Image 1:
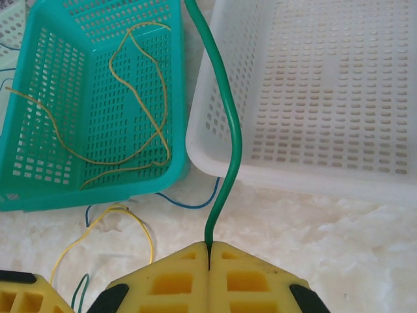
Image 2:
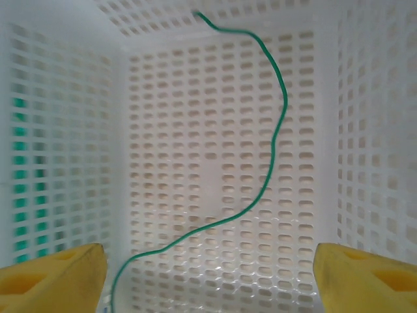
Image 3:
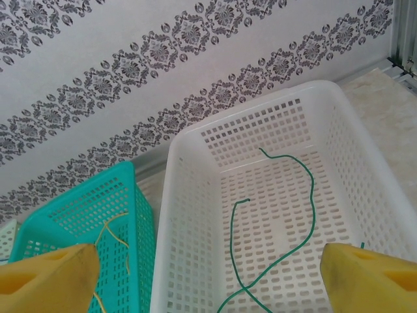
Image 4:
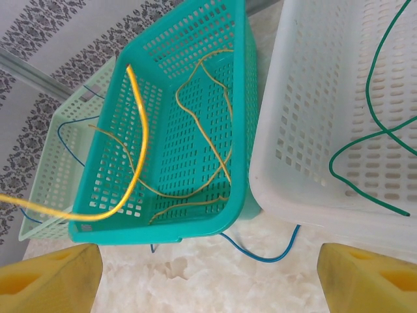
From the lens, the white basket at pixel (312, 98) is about 9.6 inches away.
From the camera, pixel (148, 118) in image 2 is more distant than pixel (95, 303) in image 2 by 6.3 inches.
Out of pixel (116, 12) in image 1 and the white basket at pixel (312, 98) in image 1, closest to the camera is the white basket at pixel (312, 98) in image 1.
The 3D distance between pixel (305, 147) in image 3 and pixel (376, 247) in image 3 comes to 7.2 inches.
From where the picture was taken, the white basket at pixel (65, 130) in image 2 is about 8.3 inches away.
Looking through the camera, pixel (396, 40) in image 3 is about 18.2 inches away.
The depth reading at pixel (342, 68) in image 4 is 11.2 inches.
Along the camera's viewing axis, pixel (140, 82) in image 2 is 9.7 inches out.
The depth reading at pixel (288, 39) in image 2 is 8.0 inches.
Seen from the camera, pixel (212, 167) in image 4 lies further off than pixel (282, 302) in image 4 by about 4.6 inches.
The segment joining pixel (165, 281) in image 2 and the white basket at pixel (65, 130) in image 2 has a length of 6.4 inches.
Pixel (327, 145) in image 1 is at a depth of 12.0 inches.
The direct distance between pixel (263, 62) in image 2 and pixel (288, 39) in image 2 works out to 1.0 inches.
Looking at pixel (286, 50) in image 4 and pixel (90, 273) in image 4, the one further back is pixel (286, 50) in image 4.
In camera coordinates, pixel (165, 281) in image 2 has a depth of 9.6 inches.
